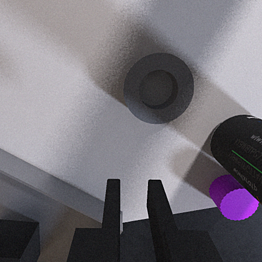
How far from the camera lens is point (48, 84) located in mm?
181

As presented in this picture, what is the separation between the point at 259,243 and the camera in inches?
9.76

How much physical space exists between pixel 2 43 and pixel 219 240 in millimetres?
303

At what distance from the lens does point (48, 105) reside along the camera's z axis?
186mm

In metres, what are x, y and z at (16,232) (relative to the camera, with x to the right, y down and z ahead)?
(-0.119, 0.106, 0.204)

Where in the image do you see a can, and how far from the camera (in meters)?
(257, 161), 0.136 meters

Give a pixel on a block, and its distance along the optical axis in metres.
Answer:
(9,243), 0.191 metres

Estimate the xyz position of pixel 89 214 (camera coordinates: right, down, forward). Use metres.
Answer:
(-0.039, 0.079, 0.191)

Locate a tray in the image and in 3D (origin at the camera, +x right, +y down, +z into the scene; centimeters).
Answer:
(14, 202), at (-12.6, 7.7, 21.3)

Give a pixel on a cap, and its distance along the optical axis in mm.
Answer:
[232, 198], 195 mm

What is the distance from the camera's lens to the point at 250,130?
0.527 feet

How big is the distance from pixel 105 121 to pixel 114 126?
0.010 m

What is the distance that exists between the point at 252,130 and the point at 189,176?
8.0 cm

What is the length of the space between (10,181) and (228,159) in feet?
0.684

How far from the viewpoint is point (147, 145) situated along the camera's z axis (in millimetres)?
203

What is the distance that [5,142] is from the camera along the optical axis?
195 millimetres

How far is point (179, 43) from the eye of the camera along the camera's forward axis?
6.95 inches

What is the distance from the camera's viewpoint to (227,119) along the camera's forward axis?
0.634 ft
